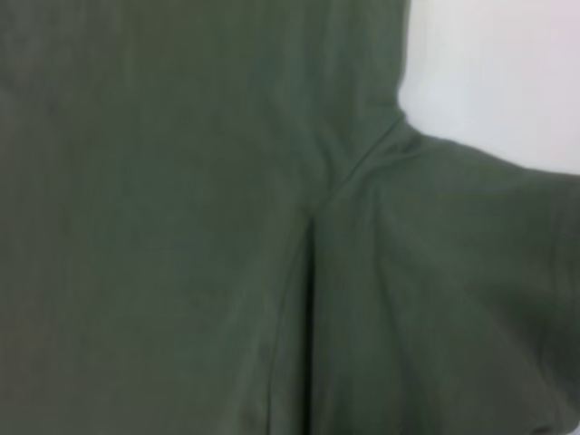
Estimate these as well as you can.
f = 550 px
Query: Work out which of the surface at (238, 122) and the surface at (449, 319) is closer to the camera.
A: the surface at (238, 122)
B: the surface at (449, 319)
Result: B
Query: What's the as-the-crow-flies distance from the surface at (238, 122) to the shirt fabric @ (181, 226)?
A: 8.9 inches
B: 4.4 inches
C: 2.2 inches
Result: C
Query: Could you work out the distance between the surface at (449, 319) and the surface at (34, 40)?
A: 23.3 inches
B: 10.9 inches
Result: B
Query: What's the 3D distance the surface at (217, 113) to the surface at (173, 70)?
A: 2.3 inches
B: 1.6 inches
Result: B
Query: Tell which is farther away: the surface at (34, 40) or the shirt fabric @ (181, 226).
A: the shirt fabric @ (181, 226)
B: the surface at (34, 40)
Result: B
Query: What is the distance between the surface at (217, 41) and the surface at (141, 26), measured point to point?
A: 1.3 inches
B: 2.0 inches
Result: B
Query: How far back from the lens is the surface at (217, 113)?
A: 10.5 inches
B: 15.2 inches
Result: A
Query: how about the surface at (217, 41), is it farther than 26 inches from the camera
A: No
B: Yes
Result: A
